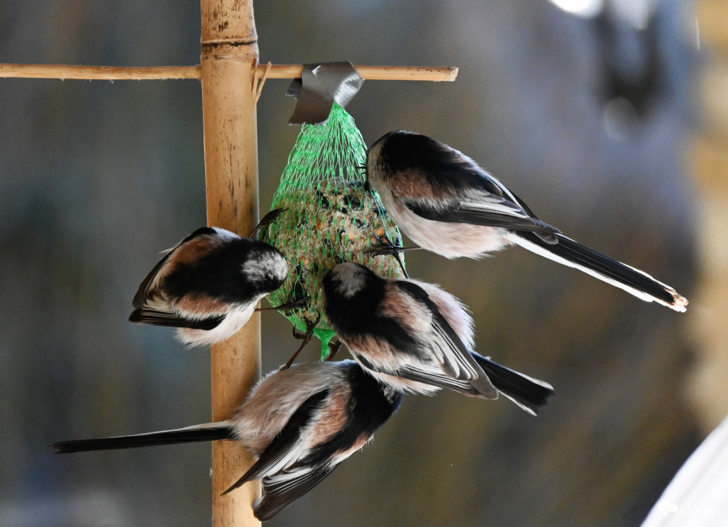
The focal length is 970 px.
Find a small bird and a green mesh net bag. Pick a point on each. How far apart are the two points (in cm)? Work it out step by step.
Small bird: at (286, 427), depth ≈ 38.5 cm
Green mesh net bag: at (325, 219), depth ≈ 39.4 cm
Gap across the image ≈ 8.5 cm
Depth gap = 39.4 - 38.5 = 0.9 cm
Distance = sqrt(gap across the image^2 + depth gap^2) = sqrt(8.5^2 + 0.9^2) = 8.5 cm
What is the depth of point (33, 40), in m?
0.535
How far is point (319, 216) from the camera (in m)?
0.395
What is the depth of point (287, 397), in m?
0.390
